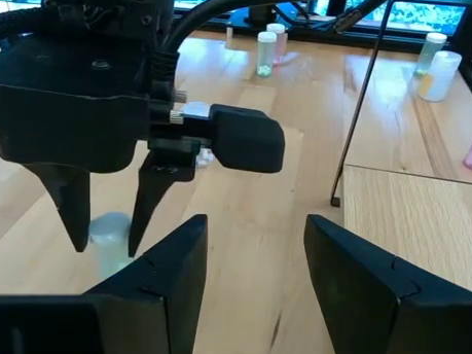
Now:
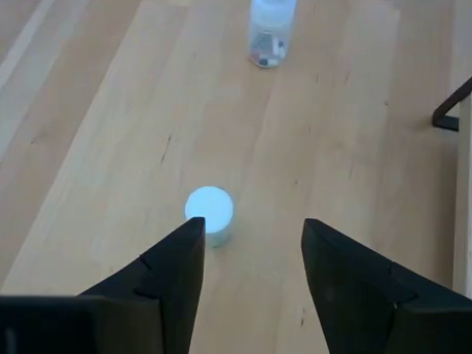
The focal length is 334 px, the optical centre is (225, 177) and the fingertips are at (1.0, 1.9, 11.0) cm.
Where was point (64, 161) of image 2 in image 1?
[9, 229]
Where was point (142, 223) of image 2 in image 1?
[64, 279]
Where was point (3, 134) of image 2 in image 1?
out of view
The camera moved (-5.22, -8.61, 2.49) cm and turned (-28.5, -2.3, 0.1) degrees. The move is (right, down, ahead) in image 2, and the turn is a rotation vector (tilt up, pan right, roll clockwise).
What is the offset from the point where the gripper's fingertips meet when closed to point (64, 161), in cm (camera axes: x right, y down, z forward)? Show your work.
Same point in image 1: (9, 229)
Lens distortion: small
Corrected for the turn = (9, 229) rotated by (28.5, 2.3, -0.1) degrees = (18, 59)
Disparity in y = 59 - 161 = -102 px
Pixels from centre = 59 - 177 = -118 px
Depth = (focal length × move down - pixels from centre × move ahead) / disparity = (334 × (-8.61) - (-118) × 2.49) / (-102) = (-2875.74 - (-293.82)) / (-102) = -2581.92 / (-102) = 25.3 cm
Right of the camera = (x - centre x) × depth / focal length = (64 - 225) × 25.3 / 334 = -12.2 cm
Down from the camera = (y - centre y) × depth / focal length = (161 - 177) × 25.3 / 334 = -1.2 cm
Offset = (right, down, depth) - fingertips = (-12.2, -1.2, 25.3) - (1.0, 1.9, 11.0) = (-13.2, -3.1, 14.3) cm
Would closing now pinch that exact spot? no
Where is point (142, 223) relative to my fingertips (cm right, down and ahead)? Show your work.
Same point in image 1: (64, 279)
Lens distortion: small
Corrected for the turn = (64, 279) rotated by (28.5, 2.3, -0.1) degrees = (84, 109)
Disparity in y = 109 - 223 = -114 px
Pixels from centre = 109 - 177 = -68 px
Depth = (focal length × move down - pixels from centre × move ahead) / disparity = (334 × (-8.61) - (-68) × 2.49) / (-114) = (-2875.74 - (-169.32)) / (-114) = -2706.42 / (-114) = 23.7 cm
Right of the camera = (x - centre x) × depth / focal length = (142 - 225) × 23.7 / 334 = -5.9 cm
Down from the camera = (y - centre y) × depth / focal length = (223 - 177) × 23.7 / 334 = 3.3 cm
Offset = (right, down, depth) - fingertips = (-5.9, 3.3, 23.7) - (1.0, 1.9, 11.0) = (-6.9, 1.4, 12.7) cm
Would closing now pinch that exact spot? no
